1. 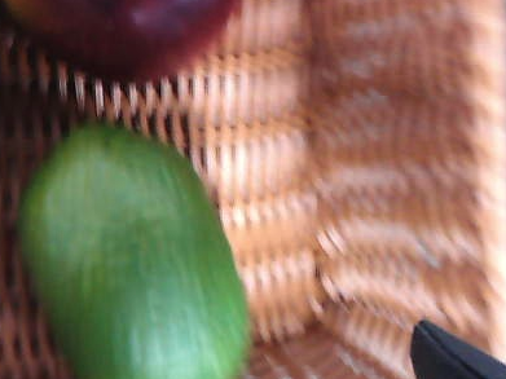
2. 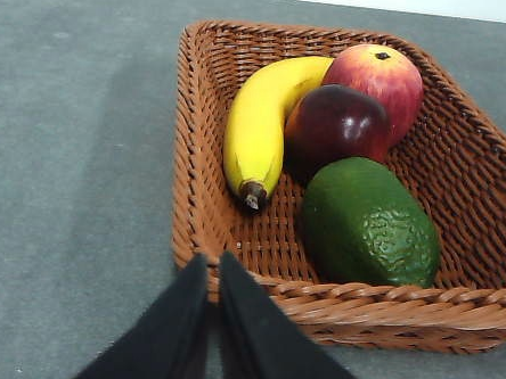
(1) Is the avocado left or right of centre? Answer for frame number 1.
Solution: left
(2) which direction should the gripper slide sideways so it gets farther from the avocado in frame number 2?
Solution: left
